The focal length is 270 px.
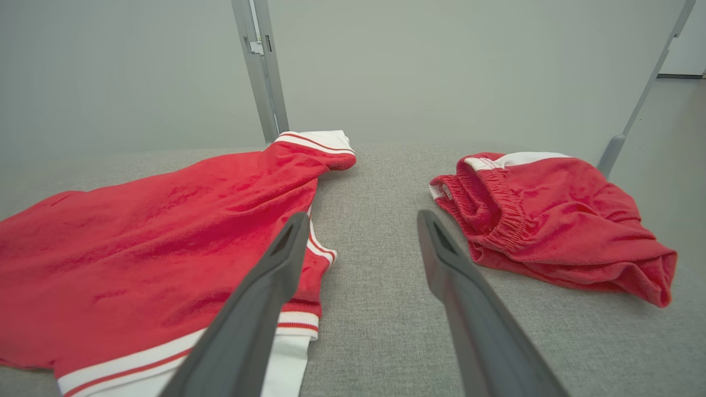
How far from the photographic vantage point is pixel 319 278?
0.185 meters

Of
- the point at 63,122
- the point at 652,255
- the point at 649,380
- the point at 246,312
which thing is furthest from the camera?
the point at 63,122

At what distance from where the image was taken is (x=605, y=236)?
0.194 metres

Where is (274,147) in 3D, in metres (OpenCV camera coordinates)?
(-0.095, -0.061, 0.334)

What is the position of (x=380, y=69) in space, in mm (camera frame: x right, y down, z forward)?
(69, -317, 672)

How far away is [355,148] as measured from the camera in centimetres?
42.1

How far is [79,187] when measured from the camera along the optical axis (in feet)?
1.136

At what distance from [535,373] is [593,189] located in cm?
27.1

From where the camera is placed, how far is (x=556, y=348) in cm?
17.5

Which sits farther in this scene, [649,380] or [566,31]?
[566,31]

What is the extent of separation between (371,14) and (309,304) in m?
0.643

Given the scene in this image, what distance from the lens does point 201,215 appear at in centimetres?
25.0

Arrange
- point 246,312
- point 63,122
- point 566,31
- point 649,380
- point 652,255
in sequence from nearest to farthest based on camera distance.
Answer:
point 246,312
point 649,380
point 652,255
point 566,31
point 63,122

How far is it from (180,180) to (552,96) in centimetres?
85.1

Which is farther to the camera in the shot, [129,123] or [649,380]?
[129,123]

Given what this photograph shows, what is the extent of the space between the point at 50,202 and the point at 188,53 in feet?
1.649

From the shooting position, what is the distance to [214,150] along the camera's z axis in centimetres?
46.0

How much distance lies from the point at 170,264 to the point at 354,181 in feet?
0.670

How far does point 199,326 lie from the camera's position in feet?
0.588

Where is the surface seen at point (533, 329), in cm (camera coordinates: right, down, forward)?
(12.6, 9.2, 18.5)

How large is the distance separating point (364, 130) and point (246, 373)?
2.446 ft

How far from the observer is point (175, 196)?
0.933ft
